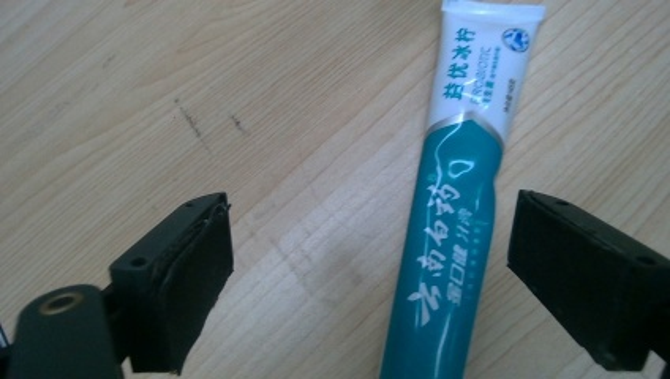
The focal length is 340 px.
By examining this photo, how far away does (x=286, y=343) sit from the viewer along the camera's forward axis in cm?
15.8

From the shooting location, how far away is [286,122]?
17.9 centimetres

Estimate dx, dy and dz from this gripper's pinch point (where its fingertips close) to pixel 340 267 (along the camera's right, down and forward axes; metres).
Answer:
(-0.007, 0.029, 0.047)

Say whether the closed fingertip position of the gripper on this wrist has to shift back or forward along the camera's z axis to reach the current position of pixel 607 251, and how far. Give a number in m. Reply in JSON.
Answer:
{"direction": "back", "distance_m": 0.047}

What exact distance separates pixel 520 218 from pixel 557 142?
8.3cm

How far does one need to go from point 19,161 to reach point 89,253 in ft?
0.263

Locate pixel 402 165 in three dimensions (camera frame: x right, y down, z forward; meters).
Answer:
(0.032, -0.012, 0.164)

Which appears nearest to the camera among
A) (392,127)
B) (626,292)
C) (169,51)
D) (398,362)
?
(626,292)

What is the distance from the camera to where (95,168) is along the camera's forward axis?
19.6cm

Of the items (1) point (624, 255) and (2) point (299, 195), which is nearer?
(1) point (624, 255)

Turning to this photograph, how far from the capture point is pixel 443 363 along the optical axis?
131 millimetres

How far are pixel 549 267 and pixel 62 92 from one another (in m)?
0.268

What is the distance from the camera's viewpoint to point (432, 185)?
14.2 cm

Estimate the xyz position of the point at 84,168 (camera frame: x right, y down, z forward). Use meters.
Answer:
(-0.145, -0.013, 0.197)

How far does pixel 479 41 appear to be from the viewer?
152 mm

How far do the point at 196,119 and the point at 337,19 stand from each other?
9.4cm

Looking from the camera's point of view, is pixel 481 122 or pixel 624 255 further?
pixel 481 122

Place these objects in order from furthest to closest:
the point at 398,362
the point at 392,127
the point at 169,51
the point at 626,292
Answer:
1. the point at 169,51
2. the point at 392,127
3. the point at 398,362
4. the point at 626,292

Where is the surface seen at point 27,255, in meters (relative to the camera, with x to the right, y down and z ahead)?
(-0.174, 0.037, 0.193)

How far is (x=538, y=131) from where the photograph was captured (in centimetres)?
15.6

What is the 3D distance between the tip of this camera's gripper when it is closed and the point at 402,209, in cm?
5.1

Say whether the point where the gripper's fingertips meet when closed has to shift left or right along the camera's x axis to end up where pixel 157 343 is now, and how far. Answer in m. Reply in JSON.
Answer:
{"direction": "left", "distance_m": 0.043}

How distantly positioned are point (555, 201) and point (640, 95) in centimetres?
11.2

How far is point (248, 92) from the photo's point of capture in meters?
0.187

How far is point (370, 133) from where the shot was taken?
17.0 cm

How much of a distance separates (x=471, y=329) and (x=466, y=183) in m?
0.059

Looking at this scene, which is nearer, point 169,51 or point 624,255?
point 624,255
